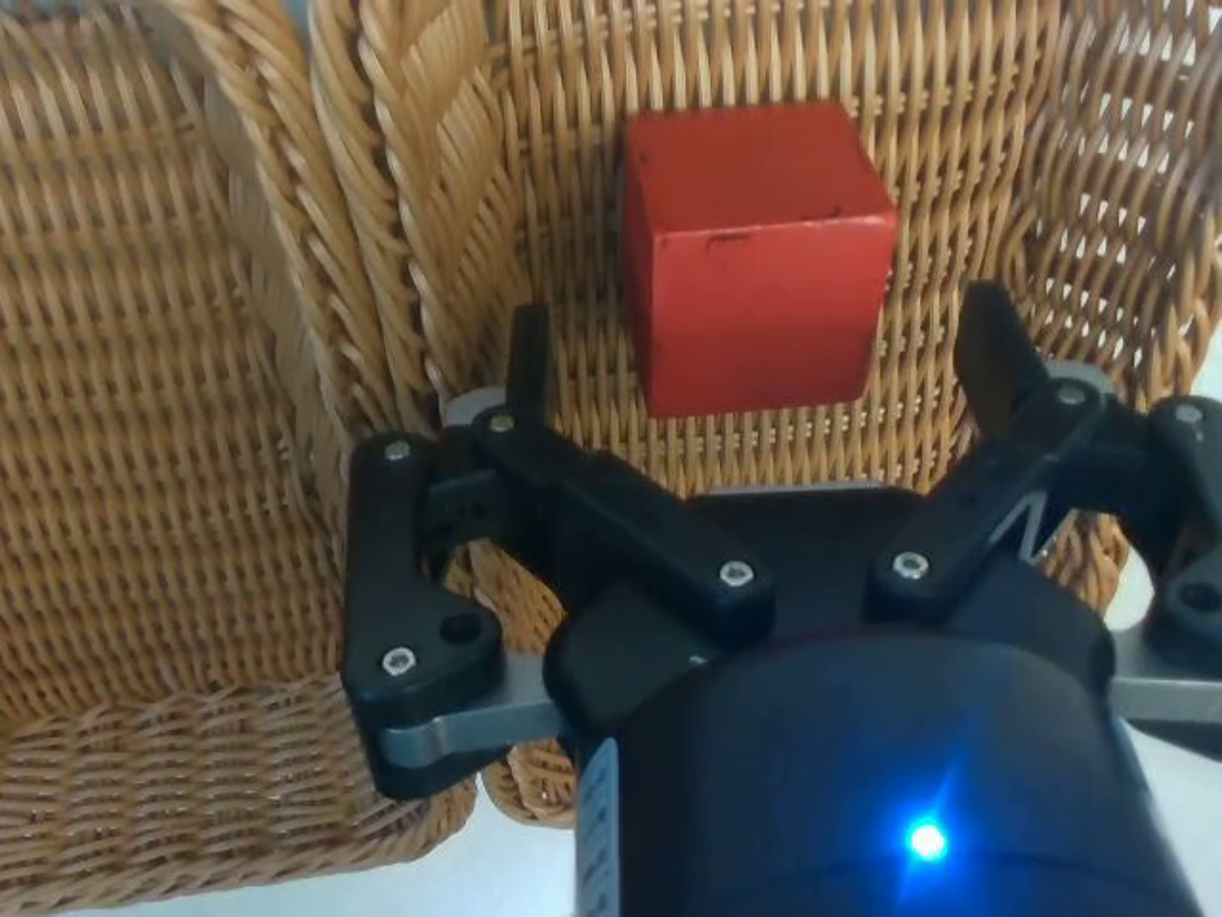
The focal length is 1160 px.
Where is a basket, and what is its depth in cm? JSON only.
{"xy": [1041, 134], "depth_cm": 28.5}
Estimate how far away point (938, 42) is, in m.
0.264
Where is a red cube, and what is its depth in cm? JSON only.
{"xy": [760, 220], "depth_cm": 23.2}
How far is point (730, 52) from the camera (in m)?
0.259
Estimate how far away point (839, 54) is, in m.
0.262
